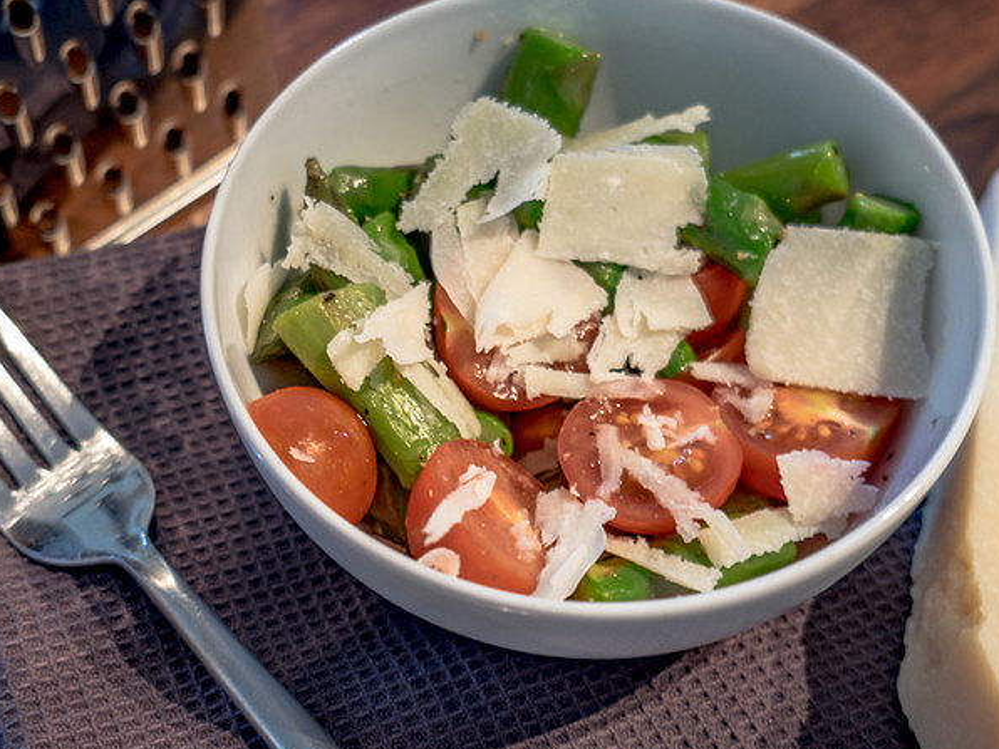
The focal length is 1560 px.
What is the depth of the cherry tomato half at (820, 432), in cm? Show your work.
Edges: (723, 417), (903, 407)
Real size ≈ 3.4 cm
Size in pixels = √((903 − 723)² + (417 − 407)²) = 180 px
Depth = focal length × real size ÷ size in pixels = 1560 × 3.4 ÷ 180 = 29.5 cm
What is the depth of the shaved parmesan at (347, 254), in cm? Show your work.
Edges: (289, 243), (413, 281)
Real size ≈ 2.5 cm
Size in pixels = √((413 − 289)² + (281 − 243)²) = 130 px
Depth = focal length × real size ÷ size in pixels = 1560 × 2.5 ÷ 130 = 30.0 cm
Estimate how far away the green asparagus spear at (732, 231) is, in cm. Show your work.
Edges: (682, 230), (761, 272)
Real size ≈ 1.7 cm
Size in pixels = √((761 − 682)² + (272 − 230)²) = 89 px
Depth = focal length × real size ÷ size in pixels = 1560 × 1.7 ÷ 89 = 29.8 cm
